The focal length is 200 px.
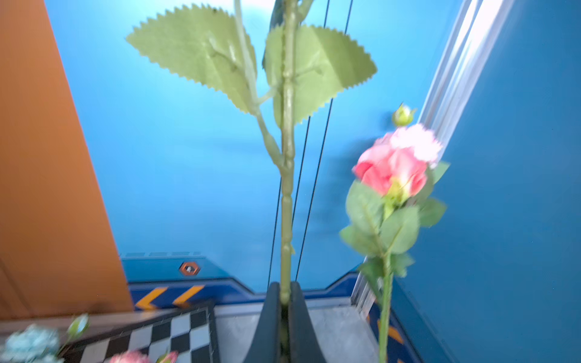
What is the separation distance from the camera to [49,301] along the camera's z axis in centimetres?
44.6

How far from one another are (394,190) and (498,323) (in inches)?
10.32

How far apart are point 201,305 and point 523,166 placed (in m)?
0.624

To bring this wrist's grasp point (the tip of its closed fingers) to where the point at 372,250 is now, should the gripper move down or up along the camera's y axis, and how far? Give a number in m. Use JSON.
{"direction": "down", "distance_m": 0.030}

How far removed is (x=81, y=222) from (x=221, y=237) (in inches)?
10.04

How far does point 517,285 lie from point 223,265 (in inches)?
19.91

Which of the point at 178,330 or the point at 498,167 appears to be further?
the point at 178,330

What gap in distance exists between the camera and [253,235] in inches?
18.05

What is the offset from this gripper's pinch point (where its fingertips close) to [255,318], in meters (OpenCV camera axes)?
(-0.070, 0.275, 0.407)

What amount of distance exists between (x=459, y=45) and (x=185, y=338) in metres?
0.708

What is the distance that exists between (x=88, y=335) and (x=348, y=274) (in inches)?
23.24

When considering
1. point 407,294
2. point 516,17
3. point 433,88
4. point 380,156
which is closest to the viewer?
point 380,156

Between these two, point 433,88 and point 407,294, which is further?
point 407,294

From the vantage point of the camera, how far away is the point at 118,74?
29.4 cm

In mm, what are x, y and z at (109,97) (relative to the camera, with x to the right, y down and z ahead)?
(-261, -110, 304)

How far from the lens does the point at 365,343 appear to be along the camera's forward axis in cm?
48.9

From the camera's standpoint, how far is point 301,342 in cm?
6.1

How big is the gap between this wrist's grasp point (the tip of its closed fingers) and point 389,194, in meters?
0.188

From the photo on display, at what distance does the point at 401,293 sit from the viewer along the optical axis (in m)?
0.470

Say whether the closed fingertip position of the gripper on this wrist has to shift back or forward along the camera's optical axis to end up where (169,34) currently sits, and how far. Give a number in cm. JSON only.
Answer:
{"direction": "back", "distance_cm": 3.2}

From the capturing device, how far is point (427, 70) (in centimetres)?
36.1

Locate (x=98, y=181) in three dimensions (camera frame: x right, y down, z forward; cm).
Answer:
(-32.3, 0.8, 35.4)

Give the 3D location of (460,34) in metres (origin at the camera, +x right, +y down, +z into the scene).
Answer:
(0.285, -0.214, 0.328)

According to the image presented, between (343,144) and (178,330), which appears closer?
(343,144)

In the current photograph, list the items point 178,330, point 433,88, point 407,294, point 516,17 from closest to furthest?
point 516,17
point 433,88
point 178,330
point 407,294

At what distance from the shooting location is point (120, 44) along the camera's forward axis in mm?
280

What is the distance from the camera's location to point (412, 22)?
1.064 ft
